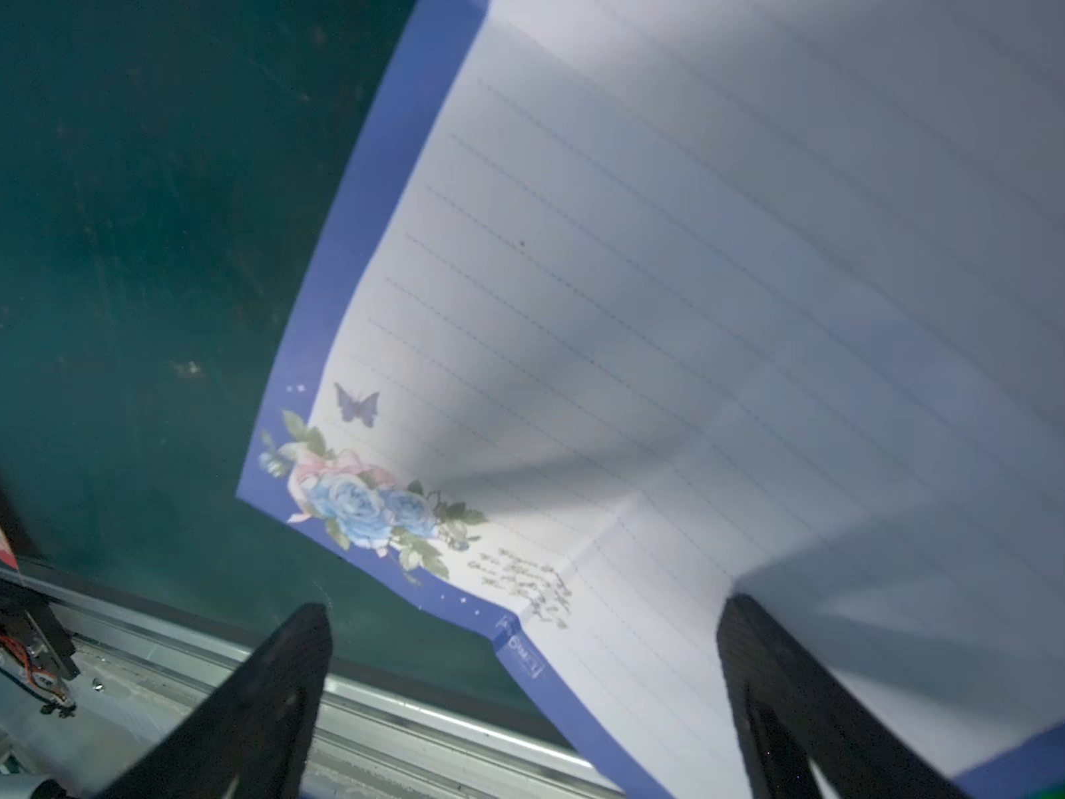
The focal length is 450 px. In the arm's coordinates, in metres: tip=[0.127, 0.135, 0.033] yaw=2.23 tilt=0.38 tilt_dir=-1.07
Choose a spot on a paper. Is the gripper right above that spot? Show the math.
Paper: pixel (724, 287)
Where the gripper would land: (550, 540)
Gap right in the image ≈ 0.030 m
Gap up in the image ≈ 0.067 m
Image right, in the arm's axes = (cos(yaw), sin(yaw)) = (cos(2.23), sin(2.23)) = (-0.612, 0.790)
Image up, in the arm's axes = (-sin(yaw), cos(yaw)) = (-0.790, -0.612)
Move = gap right × image right + gap up × image up = 0.030 × (-0.612, 0.790) + 0.067 × (-0.790, -0.612) = (-0.071, -0.017) m
Target = tip + move = (0.127, 0.135) + (-0.071, -0.017) = (0.056, 0.118) m
Length of the move = √((-0.071)² + (-0.017)²) = 0.073 m
Lined up (within 0.02 m)? 0.073 ≥ 0.02, so no
